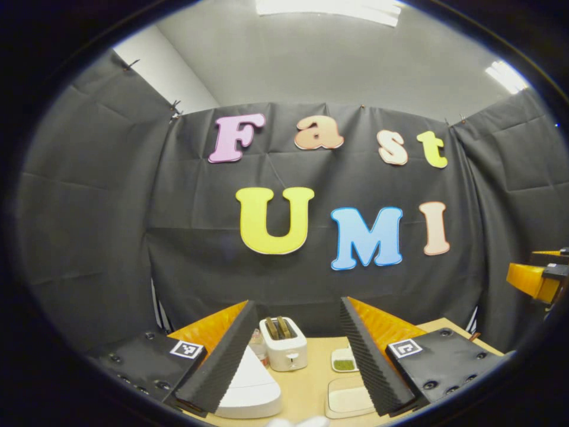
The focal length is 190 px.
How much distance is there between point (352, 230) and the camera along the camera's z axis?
80.5 cm

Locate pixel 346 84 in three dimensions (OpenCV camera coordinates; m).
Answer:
(0.712, -1.786, 1.695)

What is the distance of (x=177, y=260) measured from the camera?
831 mm

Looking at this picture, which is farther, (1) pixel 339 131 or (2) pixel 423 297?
(1) pixel 339 131

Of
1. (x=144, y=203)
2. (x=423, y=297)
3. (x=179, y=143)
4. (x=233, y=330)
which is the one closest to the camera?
(x=233, y=330)

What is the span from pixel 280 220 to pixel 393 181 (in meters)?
0.608

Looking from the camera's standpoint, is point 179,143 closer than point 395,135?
No

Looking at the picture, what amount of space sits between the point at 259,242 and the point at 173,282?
0.552m

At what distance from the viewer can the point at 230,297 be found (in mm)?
808

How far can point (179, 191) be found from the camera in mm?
891

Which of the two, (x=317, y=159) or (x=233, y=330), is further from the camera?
(x=317, y=159)

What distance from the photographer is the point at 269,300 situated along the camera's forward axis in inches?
31.46

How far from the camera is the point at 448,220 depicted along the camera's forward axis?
726 mm

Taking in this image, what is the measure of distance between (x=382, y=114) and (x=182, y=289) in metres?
1.588

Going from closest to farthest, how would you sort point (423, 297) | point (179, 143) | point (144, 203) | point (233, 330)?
point (233, 330), point (423, 297), point (144, 203), point (179, 143)

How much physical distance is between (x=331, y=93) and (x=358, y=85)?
394 millimetres

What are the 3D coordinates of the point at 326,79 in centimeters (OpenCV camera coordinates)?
(46.9, -182.9, 168.9)

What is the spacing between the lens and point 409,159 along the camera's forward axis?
811 millimetres

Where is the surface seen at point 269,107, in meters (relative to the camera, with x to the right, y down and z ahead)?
(-0.102, -0.716, 0.965)

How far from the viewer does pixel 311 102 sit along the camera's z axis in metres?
0.957

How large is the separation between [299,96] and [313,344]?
2845 millimetres

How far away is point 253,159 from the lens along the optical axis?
91.4 cm

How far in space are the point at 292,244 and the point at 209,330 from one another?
73.3cm
